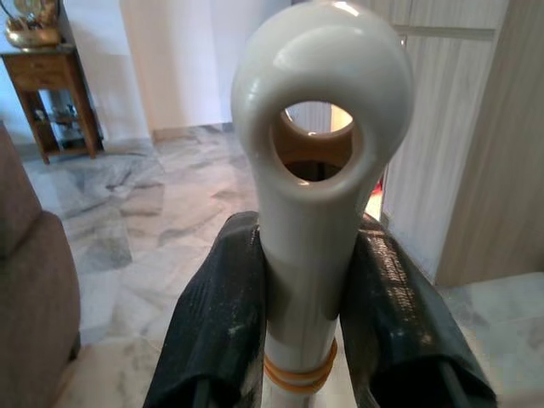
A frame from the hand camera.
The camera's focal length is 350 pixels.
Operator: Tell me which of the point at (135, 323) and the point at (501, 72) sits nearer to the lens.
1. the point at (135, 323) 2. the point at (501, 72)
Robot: 2
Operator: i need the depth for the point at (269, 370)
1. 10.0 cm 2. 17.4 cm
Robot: 1
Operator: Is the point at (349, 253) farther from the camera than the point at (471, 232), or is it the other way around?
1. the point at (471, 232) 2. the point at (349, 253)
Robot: 1
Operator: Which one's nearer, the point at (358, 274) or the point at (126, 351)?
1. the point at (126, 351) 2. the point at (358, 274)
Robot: 2
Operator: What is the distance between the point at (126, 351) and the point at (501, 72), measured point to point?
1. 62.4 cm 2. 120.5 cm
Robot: 2
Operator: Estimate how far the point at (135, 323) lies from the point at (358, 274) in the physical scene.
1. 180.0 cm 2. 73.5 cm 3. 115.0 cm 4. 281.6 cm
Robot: 3
